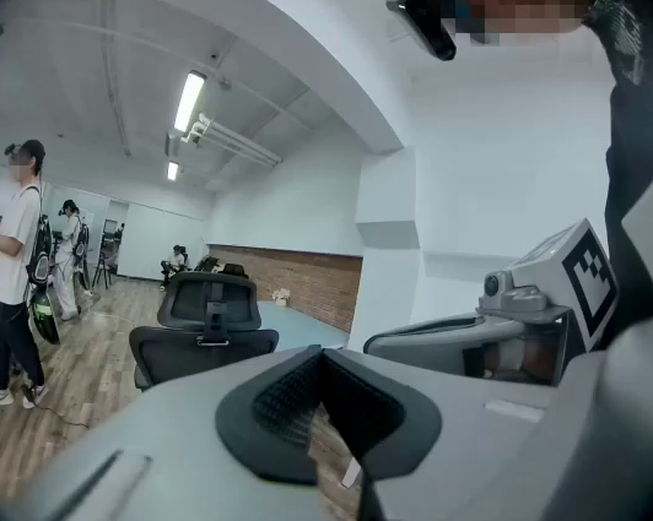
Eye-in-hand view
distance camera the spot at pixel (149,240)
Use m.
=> 4.048 m
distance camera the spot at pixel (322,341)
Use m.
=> 1.316 m
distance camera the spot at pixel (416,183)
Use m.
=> 1.024 m
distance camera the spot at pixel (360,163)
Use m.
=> 1.618 m
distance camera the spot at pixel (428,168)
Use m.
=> 1.167 m
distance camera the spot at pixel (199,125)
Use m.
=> 1.788 m
